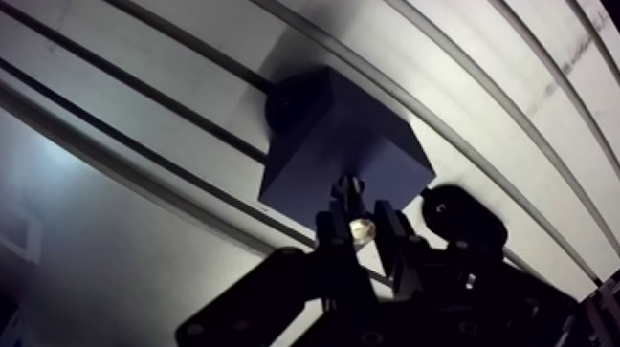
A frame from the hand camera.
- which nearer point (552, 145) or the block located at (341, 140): The block located at (341, 140).
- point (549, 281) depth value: 36 cm.
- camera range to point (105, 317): 39 cm.
